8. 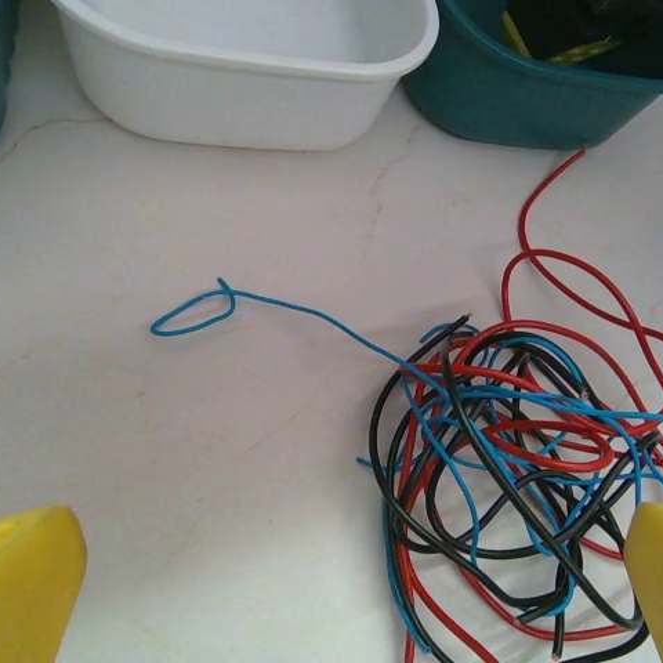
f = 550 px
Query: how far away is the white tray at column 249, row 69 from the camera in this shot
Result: around 199 mm
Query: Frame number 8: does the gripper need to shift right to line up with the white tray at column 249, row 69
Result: nope
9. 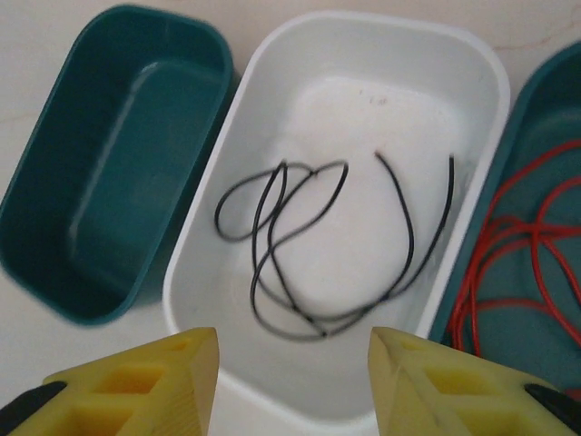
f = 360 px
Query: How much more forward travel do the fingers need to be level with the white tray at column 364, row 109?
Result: around 217 mm
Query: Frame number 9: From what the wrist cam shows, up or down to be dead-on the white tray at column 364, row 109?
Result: up
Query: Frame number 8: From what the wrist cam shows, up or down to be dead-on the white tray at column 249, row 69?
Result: up
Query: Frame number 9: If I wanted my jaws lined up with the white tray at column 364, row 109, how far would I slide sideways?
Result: 55 mm to the right
